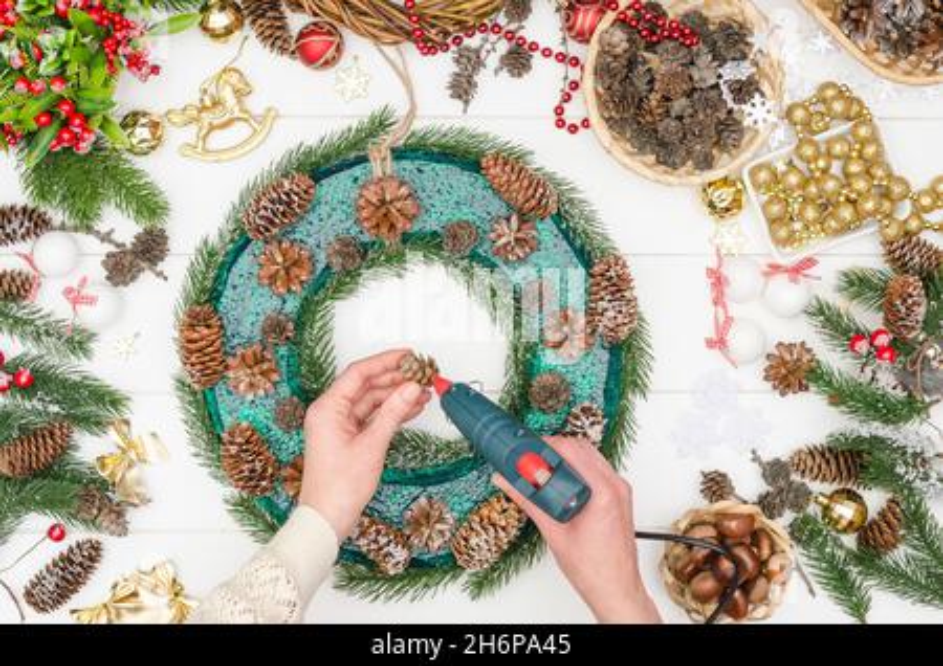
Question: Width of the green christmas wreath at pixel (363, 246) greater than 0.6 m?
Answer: no

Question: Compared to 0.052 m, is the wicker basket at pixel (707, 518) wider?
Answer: yes

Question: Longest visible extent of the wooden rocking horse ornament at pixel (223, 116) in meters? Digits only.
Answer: 0.11

